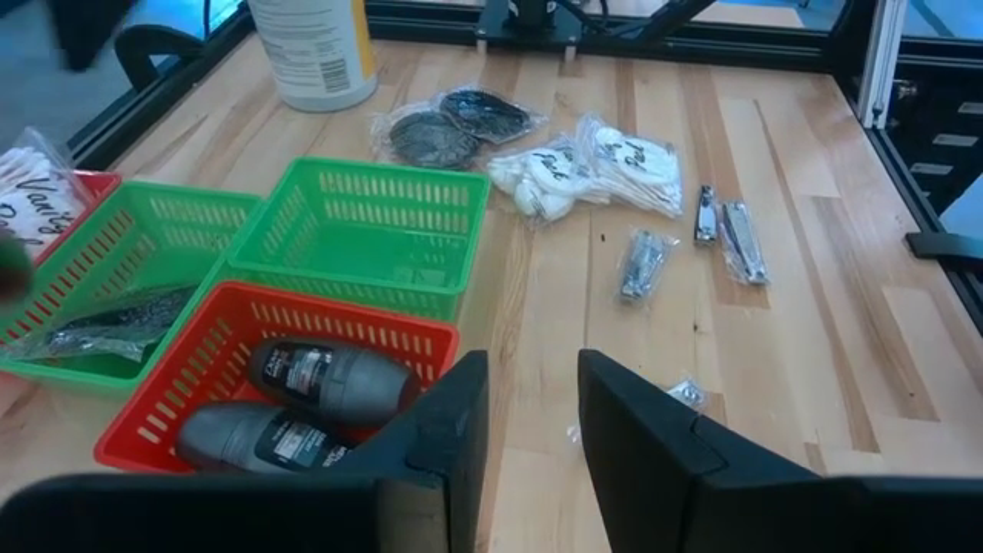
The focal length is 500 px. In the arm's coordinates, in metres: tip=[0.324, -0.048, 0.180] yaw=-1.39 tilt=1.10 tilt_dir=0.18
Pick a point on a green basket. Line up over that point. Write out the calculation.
Green basket: at (360, 237)
Where the gripper would land: below the picture
Gap right in the picture ≈ -0.120 m
Gap up in the picture ≈ 0.237 m
Picture right, in the arm's axes = (cos(yaw), sin(yaw)) = (cos(-1.39), sin(-1.39)) = (0.180, -0.984)
Picture up, in the arm's axes = (-sin(yaw), cos(yaw)) = (0.984, 0.180)
Move = gap right × picture right + gap up × picture up = -0.120 × (0.180, -0.984) + 0.237 × (0.984, 0.180) = (0.212, 0.161) m
Goal = tip + move = (0.324, -0.048) + (0.212, 0.161) = (0.536, 0.113) m
Length of the move = √(0.212² + 0.161²) = 0.266 m
Already lined up (within 0.02 m)? 0.266 ≥ 0.02, so no
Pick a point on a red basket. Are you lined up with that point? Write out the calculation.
Red basket: at (248, 314)
Where the gripper would land: below the picture
Gap right in the picture ≈ -0.164 m
Gap up in the picture ≈ 0.133 m
Picture right, in the arm's axes = (cos(yaw), sin(yaw)) = (cos(-1.39), sin(-1.39)) = (0.180, -0.984)
Picture up, in the arm's axes = (-sin(yaw), cos(yaw)) = (0.984, 0.180)
Move = gap right × picture right + gap up × picture up = -0.164 × (0.180, -0.984) + 0.133 × (0.984, 0.180) = (0.101, 0.185) m
Goal = tip + move = (0.324, -0.048) + (0.101, 0.185) = (0.425, 0.137) m
Length of the move = √(0.101² + 0.185²) = 0.211 m
Lined up (within 0.02 m)? 0.211 ≥ 0.02, so no
